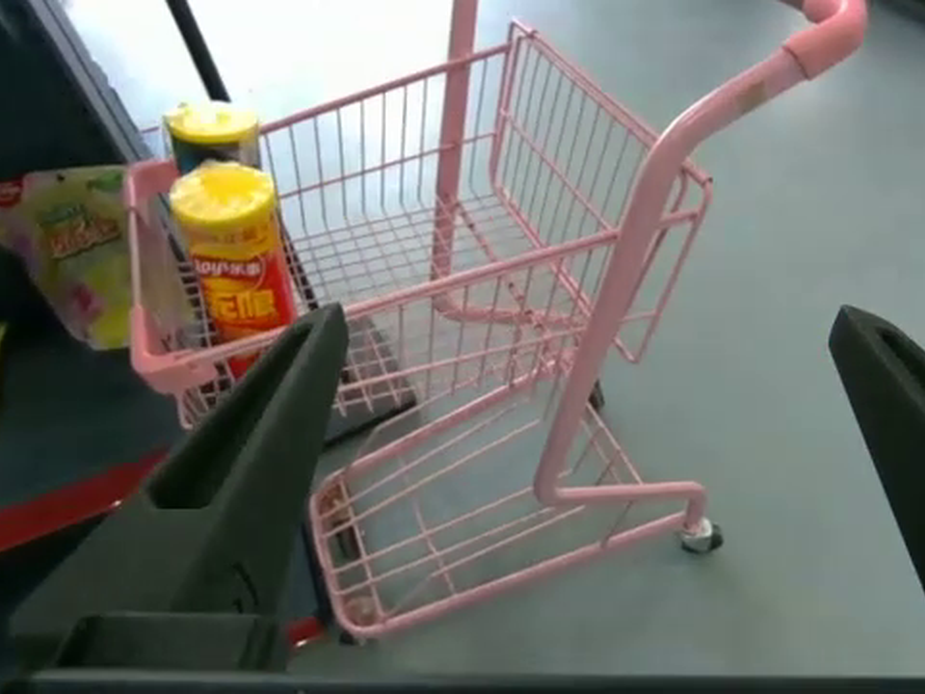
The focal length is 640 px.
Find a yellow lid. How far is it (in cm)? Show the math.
Location: (224, 191)
Endpoints: (170, 194), (274, 194)
Apparent size = 274 − 170 = 104 px
True size ≈ 6.8 cm
Distance from the camera = focal length × true size / apparent size = 640 × 6.8 / 104 = 41.8 cm
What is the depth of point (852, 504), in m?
1.196
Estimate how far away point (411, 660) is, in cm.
100.2
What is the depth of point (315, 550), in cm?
98.8
